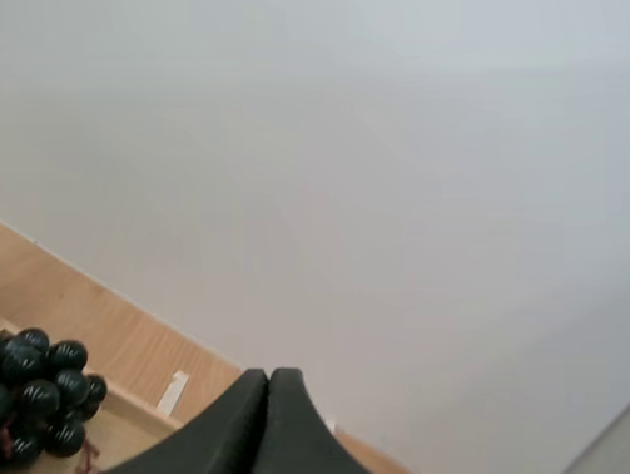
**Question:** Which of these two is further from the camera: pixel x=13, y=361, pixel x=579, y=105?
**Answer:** Pixel x=579, y=105 is further.

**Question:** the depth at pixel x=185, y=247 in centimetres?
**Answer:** Around 47.4 cm.

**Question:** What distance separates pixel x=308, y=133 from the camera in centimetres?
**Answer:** Its depth is about 44.2 cm.

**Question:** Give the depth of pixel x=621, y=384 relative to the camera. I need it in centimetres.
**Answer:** 49.8 cm.

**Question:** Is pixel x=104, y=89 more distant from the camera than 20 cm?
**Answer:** yes

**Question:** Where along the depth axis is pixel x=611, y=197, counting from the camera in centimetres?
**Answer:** The depth is 44.7 cm.

